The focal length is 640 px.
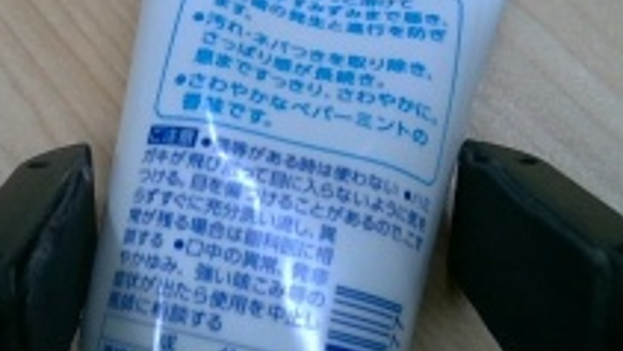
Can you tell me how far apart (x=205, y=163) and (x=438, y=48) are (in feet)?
0.129

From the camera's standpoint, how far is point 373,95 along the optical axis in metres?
0.091

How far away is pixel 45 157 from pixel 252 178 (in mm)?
28

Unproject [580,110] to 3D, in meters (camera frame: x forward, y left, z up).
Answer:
(0.118, -0.046, 0.011)

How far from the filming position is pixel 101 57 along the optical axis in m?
0.106

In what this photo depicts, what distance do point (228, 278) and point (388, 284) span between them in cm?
2.1

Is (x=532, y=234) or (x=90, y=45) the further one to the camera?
(x=90, y=45)

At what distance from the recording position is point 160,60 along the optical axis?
0.088m

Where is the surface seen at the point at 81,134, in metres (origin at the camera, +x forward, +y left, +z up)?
(0.105, 0.039, 0.007)

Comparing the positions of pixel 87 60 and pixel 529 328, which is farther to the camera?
pixel 87 60

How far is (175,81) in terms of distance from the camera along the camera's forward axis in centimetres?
8.6

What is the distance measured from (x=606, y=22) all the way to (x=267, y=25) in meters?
0.064

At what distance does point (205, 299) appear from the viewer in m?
0.077

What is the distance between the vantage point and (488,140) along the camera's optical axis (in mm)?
115

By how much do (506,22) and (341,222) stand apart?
0.056 meters

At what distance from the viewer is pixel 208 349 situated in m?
0.075

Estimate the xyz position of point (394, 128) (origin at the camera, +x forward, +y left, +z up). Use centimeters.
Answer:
(8.9, -1.1, 0.7)

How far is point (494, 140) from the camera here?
0.377 ft

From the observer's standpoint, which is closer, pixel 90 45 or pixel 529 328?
pixel 529 328

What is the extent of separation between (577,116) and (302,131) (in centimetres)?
5.6

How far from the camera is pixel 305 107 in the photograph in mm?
88
